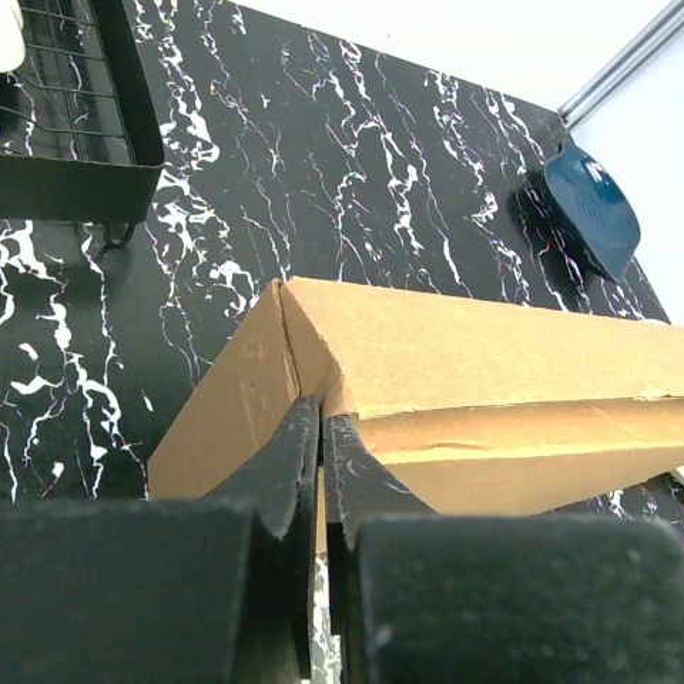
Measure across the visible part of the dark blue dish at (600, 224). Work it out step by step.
Real size ~ 15.8 cm
Edges: (555, 156), (626, 266)
Size in pixels = sqrt((626 - 555)**2 + (266 - 156)**2) = 131 px
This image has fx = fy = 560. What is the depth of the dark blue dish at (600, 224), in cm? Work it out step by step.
Distance from the camera = focal length * real size / size in pixels = 560 * 15.8 / 131 = 67.5 cm
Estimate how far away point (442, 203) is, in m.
0.558
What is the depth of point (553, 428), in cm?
21.4
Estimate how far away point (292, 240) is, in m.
0.434
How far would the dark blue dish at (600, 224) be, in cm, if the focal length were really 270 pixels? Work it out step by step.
Distance from the camera = focal length * real size / size in pixels = 270 * 15.8 / 131 = 32.6 cm
